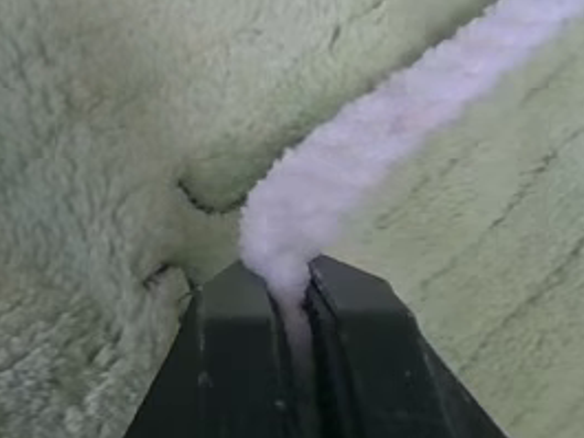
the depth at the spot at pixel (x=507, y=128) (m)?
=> I'd say 0.125 m.
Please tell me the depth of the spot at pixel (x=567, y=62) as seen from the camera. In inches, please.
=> Looks like 5.3 in.
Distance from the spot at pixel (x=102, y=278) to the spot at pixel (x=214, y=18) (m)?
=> Around 0.040 m.
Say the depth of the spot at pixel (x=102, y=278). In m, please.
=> I'd say 0.098 m.
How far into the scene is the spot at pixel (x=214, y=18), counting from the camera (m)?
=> Estimated at 0.117 m.
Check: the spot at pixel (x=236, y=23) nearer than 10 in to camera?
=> Yes
